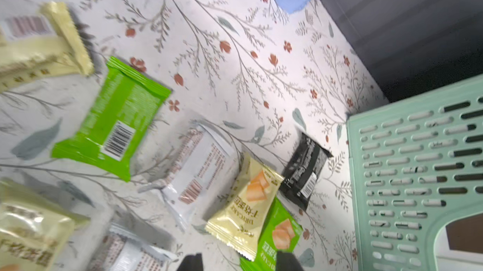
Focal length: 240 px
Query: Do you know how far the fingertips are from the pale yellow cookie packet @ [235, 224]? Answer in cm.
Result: 12.0 cm.
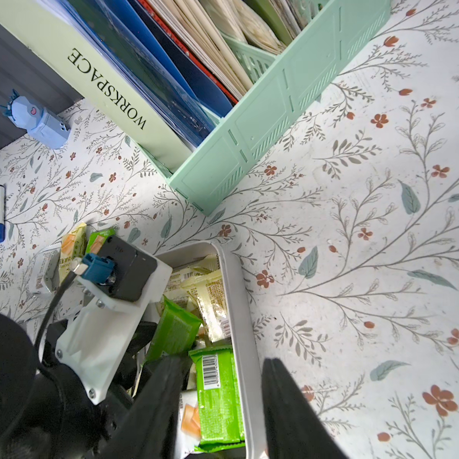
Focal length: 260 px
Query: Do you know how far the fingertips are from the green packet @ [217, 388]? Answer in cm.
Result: 15.0 cm.
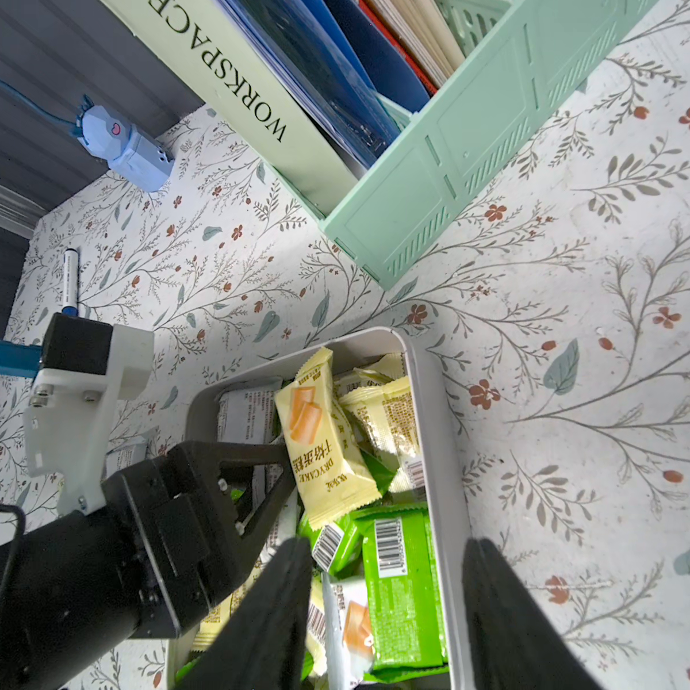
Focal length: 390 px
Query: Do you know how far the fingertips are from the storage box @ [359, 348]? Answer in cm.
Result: 17.0 cm.
